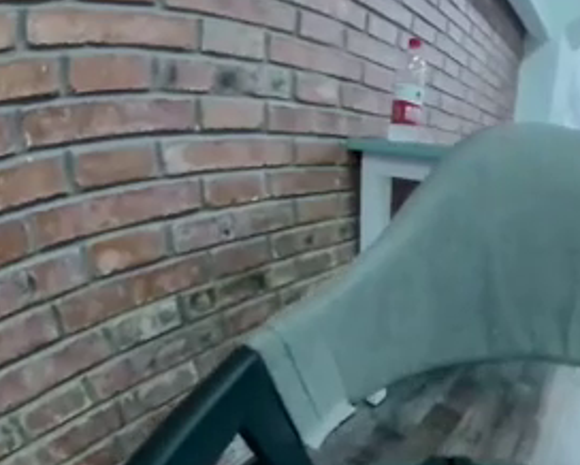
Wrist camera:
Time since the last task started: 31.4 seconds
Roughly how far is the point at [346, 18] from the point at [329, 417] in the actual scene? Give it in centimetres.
roughly 72.3 centimetres
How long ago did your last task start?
31.4 seconds ago
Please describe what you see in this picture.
A grey-green chair stands in front of a brick wall, with a red-capped plastic bottle on a small table behind it.
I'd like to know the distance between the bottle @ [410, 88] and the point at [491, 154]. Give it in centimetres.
roughly 45.0 centimetres
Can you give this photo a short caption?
Chair beside a brick wall
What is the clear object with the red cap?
A plastic bottle
